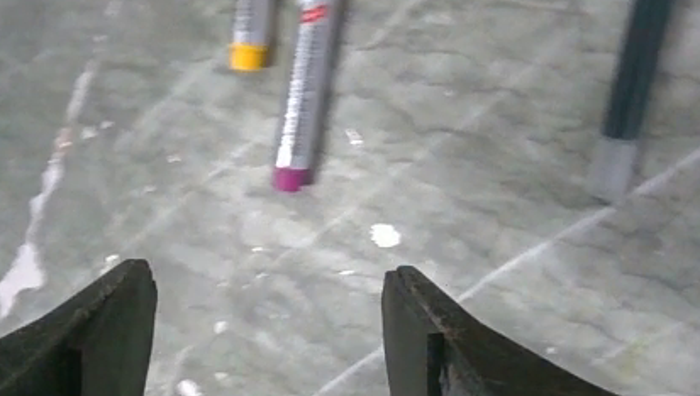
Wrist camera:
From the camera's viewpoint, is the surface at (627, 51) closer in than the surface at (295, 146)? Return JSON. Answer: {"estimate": true}
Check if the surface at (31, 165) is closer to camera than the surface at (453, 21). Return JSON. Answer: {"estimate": false}
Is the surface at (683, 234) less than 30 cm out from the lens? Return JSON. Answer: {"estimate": true}
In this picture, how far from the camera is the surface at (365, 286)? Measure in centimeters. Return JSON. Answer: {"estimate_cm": 22.4}
